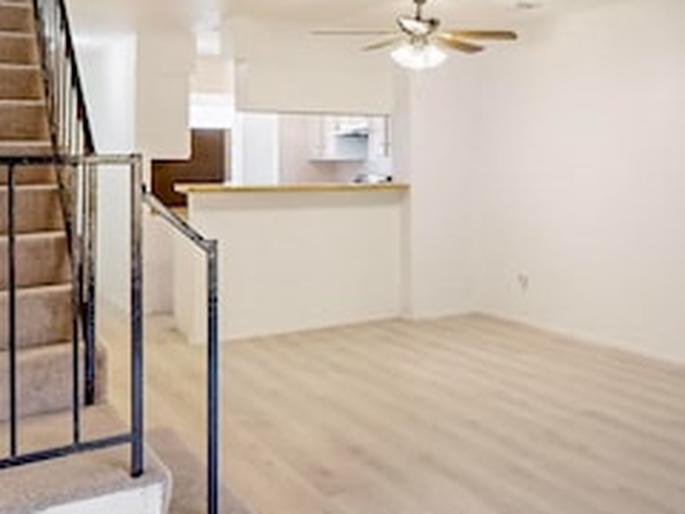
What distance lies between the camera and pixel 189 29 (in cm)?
670

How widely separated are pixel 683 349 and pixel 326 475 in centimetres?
250

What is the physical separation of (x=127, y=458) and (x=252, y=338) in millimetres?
3547

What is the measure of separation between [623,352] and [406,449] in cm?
212

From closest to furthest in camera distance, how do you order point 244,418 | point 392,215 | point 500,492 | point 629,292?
point 500,492 < point 244,418 < point 629,292 < point 392,215

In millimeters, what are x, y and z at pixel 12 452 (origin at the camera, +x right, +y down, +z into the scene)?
(-839, 507, 2608)

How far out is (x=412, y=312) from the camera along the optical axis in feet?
22.2

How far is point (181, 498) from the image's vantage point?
297cm

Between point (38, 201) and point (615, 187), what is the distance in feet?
11.3

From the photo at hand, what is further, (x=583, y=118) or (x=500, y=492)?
(x=583, y=118)

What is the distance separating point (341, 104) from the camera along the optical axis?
667cm

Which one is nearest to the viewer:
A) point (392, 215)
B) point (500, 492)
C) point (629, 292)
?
point (500, 492)

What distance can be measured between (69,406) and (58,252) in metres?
0.67

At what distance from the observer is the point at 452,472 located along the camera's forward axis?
11.7 feet

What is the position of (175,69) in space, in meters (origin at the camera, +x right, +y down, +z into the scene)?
(-1.27, -1.52, 7.05)

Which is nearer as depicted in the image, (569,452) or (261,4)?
(569,452)

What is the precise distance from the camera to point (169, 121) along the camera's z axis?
23.1 feet

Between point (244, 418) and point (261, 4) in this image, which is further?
point (261, 4)

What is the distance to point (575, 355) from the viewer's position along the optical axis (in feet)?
17.4

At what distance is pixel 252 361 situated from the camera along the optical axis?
5.68 m

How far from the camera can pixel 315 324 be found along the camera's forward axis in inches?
259

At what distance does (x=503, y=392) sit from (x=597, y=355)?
3.36 feet

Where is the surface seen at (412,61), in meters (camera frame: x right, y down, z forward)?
(0.42, -1.16, 4.87)
